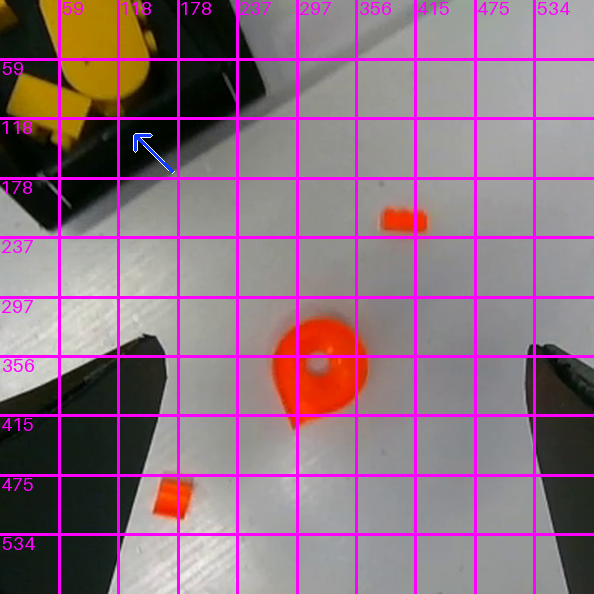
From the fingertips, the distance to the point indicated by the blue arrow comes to 189 millimeters.
